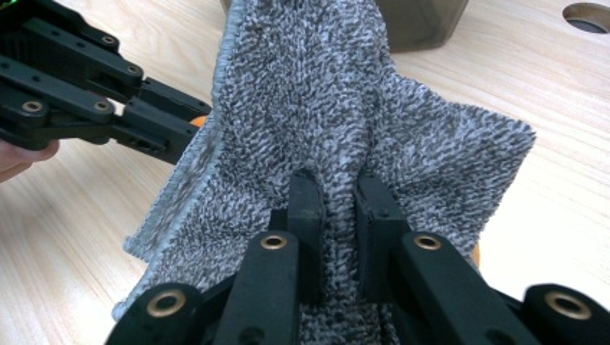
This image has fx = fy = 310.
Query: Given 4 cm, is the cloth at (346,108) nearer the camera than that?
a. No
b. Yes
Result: a.
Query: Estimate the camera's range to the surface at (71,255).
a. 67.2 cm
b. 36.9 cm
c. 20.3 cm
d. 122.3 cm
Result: c.
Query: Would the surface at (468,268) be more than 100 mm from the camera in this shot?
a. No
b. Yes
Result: a.
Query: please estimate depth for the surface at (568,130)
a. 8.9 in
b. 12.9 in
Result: a.
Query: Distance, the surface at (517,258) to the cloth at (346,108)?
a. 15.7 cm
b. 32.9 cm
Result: a.
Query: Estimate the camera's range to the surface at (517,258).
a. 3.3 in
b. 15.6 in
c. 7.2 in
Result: c.
